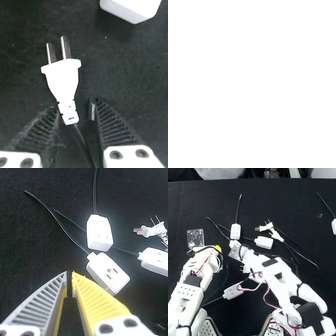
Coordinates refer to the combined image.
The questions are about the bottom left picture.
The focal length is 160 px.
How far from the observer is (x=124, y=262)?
0.714 ft

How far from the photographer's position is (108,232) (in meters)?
0.203

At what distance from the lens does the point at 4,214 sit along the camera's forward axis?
0.199 metres

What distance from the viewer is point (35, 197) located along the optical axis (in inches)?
8.63

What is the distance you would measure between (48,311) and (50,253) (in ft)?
0.375

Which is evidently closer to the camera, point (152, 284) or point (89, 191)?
point (152, 284)

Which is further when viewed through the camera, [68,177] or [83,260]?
[68,177]

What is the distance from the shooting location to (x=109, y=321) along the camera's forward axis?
0.072m

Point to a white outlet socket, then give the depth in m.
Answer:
[108, 273], 0.182 m

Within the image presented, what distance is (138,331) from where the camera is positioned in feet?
0.221

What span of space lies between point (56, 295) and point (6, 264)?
100mm

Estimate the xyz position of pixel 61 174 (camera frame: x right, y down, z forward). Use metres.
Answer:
(-0.036, -0.124, 0.255)

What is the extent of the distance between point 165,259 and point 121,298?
0.272 feet

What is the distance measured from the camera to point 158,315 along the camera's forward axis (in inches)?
7.82

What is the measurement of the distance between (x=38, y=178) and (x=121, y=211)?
13.7 cm

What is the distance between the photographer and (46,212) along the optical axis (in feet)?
0.710

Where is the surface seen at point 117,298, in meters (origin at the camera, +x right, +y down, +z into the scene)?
(0.041, 0.057, 0.193)

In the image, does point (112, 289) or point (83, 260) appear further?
point (83, 260)
